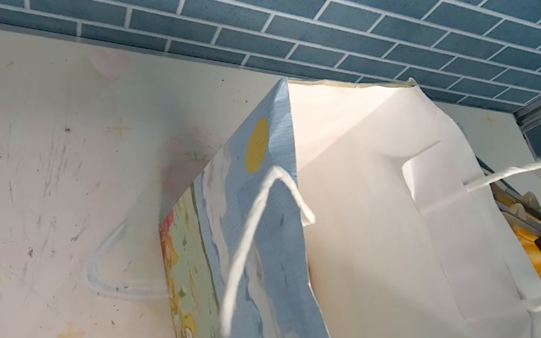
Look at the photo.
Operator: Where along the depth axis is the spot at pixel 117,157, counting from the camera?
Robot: 17.1 inches
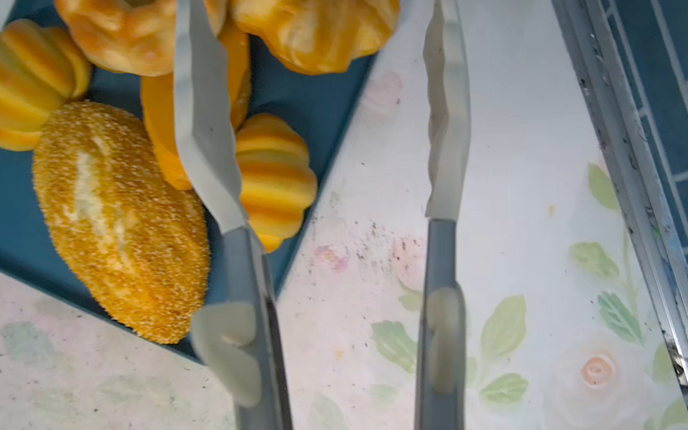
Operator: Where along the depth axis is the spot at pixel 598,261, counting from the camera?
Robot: 12.2 inches
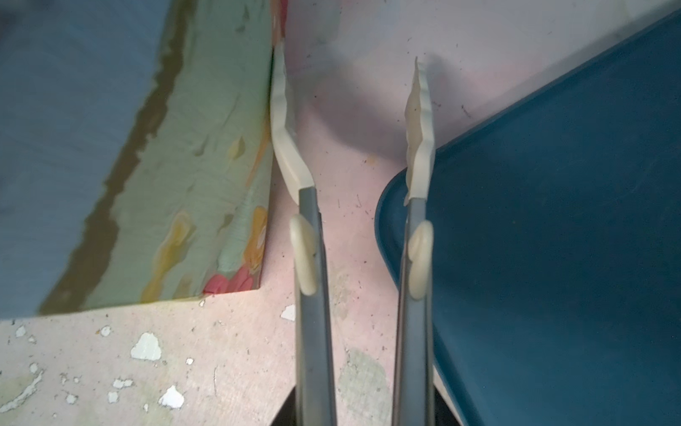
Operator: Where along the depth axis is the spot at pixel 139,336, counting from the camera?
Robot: 7.7 inches
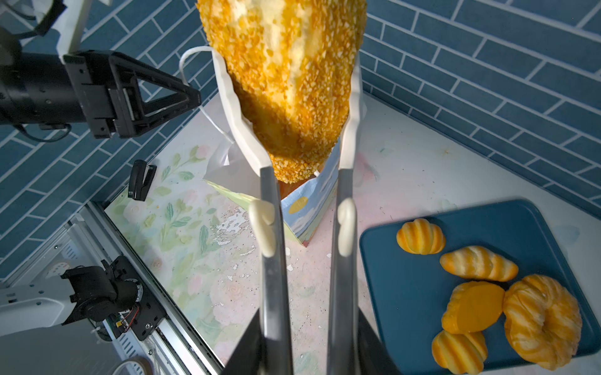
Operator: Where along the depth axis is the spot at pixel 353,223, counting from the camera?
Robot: 3.0 inches
